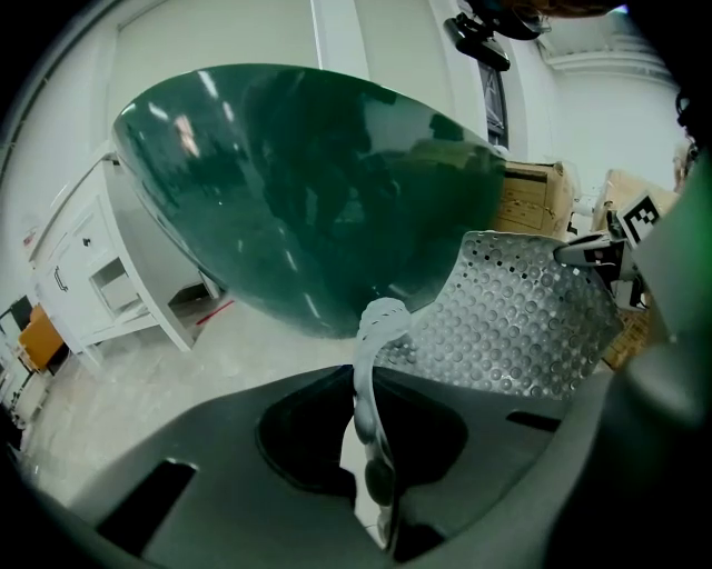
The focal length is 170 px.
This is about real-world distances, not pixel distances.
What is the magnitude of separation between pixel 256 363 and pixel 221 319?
36.3cm

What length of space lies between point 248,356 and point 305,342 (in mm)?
188

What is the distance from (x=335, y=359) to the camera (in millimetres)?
417

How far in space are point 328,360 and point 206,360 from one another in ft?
1.44

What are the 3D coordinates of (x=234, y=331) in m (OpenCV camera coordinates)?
(-0.459, 0.179, 0.542)

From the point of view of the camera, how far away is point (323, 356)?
0.43 metres

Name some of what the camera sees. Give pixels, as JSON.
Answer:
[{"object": "tub", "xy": [312, 188]}, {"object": "white cabinet", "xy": [100, 278]}]

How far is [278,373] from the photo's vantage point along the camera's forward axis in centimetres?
39.0

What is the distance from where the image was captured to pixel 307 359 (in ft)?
1.40

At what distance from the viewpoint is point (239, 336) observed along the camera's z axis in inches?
20.45

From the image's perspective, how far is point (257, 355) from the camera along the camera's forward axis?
0.45 metres

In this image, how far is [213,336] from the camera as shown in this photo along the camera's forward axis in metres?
0.53

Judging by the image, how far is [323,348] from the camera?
1.486 ft

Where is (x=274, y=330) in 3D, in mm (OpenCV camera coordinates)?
(-278, 158, 530)
